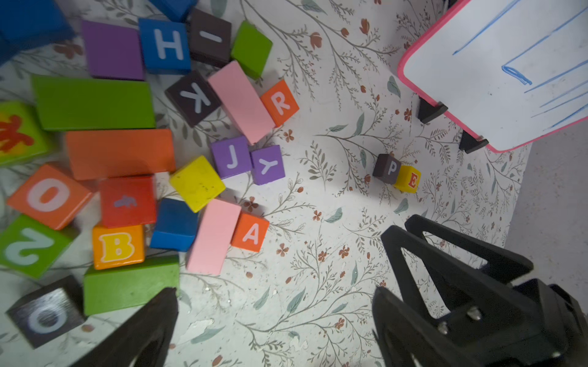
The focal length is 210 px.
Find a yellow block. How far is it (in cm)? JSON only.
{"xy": [197, 182], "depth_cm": 15.1}
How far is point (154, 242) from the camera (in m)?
0.158
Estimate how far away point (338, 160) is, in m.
0.246
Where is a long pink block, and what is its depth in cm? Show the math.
Position in the image: (248, 113)
Edge pixels: (226, 112), (257, 94)
Size in pixels = sqrt((257 - 226)^2 + (112 - 94)^2) = 36 px
True size ≈ 3.0 cm
Distance from the camera = focal length * true size / size in pixels = 210 * 3.0 / 36 = 17.5 cm
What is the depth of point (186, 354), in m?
0.192
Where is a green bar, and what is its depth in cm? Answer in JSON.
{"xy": [76, 103], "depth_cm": 12.7}
